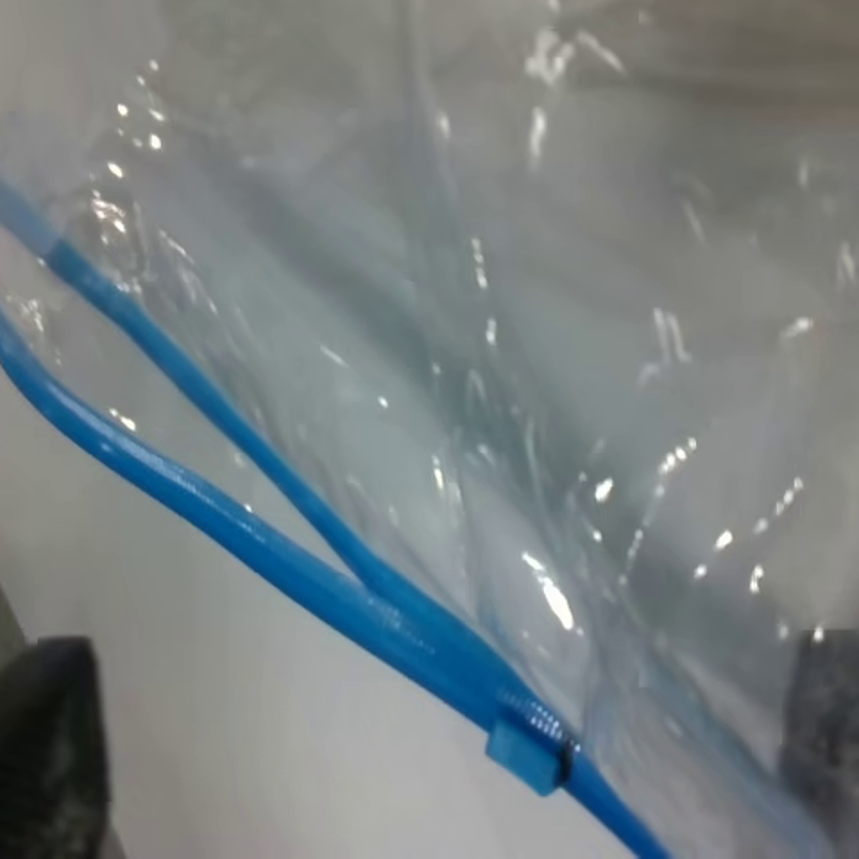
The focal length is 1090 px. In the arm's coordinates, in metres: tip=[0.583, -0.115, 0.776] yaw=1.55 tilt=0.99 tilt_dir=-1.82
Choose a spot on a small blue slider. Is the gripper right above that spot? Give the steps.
Small blue slider: pixel (527, 754)
Going straight down, the gripper lands at: (713, 615)
Error right in the picture ≈ -0.009 m
Error up in the picture ≈ -0.017 m
Picture right, in the arm's axes = (cos(yaw), sin(yaw)) = (cos(1.55), sin(1.55)) = (0.021, 1.000)
Picture up, in the arm's axes = (-sin(yaw), cos(yaw)) = (-1.000, 0.021)
Move = error right * picture right + error up * picture up = -0.009 * (0.021, 1.000) + (-0.017) * (-1.000, 0.021) = (0.017, -0.009) m
New position = tip + move = (0.583, -0.115) + (0.017, -0.009) = (0.600, -0.124) m
Distance to move = sqrt(0.017^2 + (-0.009)^2) = 0.019 m
Lined up (within 0.02 m)? 0.019 < 0.02, so yes
